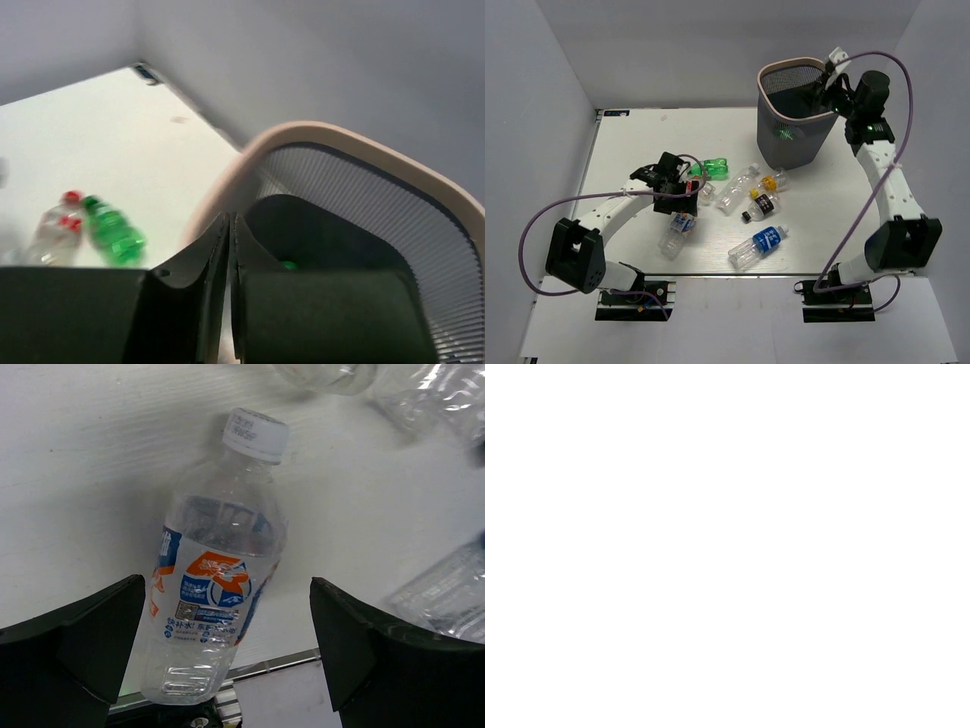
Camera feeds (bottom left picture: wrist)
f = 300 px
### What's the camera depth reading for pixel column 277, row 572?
That's 24.0 centimetres.

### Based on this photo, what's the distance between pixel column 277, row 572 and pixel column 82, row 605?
About 16.3 centimetres apart.

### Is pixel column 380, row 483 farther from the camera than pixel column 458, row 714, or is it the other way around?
Pixel column 380, row 483 sits farther back.

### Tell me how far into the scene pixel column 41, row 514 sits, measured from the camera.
That's 18.1 centimetres.

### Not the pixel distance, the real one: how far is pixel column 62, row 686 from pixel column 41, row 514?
The distance is about 13.6 centimetres.

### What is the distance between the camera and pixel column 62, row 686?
Around 8.2 centimetres.

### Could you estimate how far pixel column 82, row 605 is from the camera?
I'd say 10.2 centimetres.

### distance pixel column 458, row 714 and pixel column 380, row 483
Approximately 18.8 centimetres.

